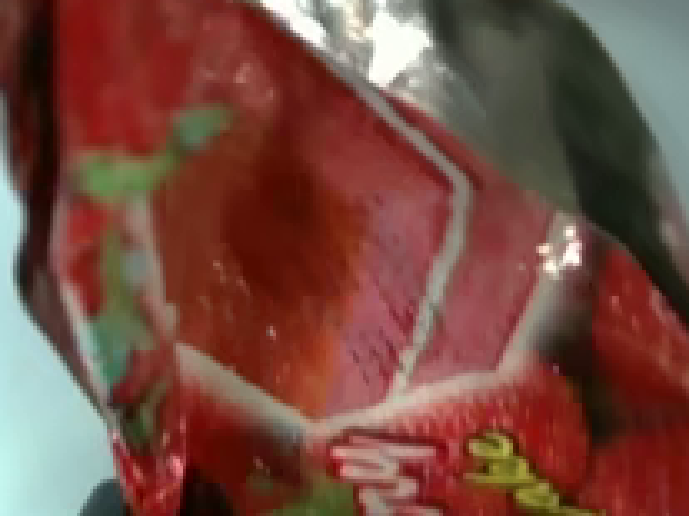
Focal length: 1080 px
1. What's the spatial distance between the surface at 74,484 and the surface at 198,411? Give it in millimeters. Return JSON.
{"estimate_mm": 16}
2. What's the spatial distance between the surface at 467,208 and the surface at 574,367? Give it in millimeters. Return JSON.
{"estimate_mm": 17}
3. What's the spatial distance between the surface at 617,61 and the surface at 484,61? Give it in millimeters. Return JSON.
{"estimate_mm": 12}
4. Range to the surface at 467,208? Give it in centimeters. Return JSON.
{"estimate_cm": 9.4}
